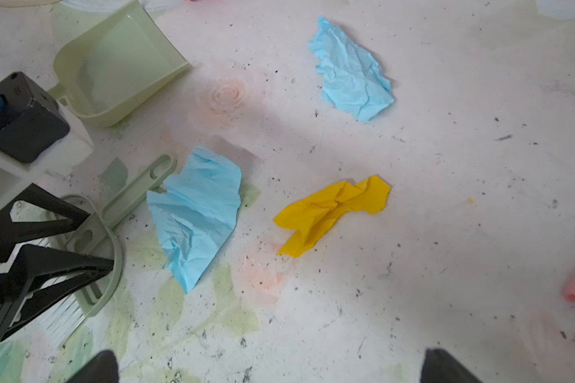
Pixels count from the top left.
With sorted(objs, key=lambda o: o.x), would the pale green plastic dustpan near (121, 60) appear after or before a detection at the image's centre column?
Before
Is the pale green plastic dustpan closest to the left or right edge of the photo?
Left
